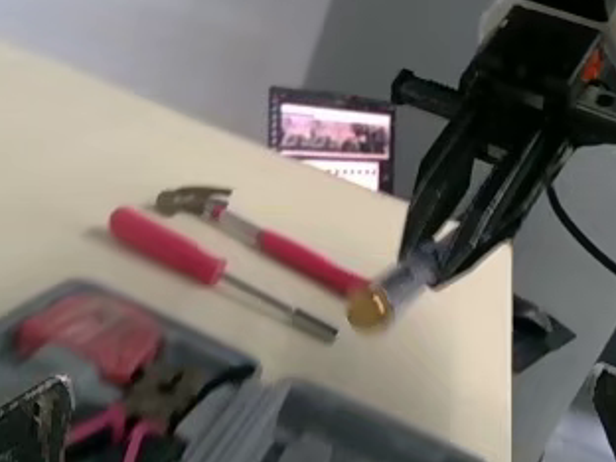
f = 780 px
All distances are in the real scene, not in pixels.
Say how far the spot at 14,429 is from the spot at 512,218. No need to be exact. Write numbers in words.
Answer:
twenty-six centimetres
Checking: how far is the spot at 154,445 from my camera right now? No need to be exact. Write numbers in words.
Answer:
thirty centimetres
What's the camera's distance to the spot at 228,387? No need to be exact. Write numbers in words.
Answer:
thirty-five centimetres
please estimate depth for the spot at 429,259
No need to be exact. Write numbers in words.
Answer:
thirty-three centimetres
Could you estimate how far the spot at 77,443 is from the camera? No need to be exact. Write numbers in words.
Answer:
twenty-eight centimetres
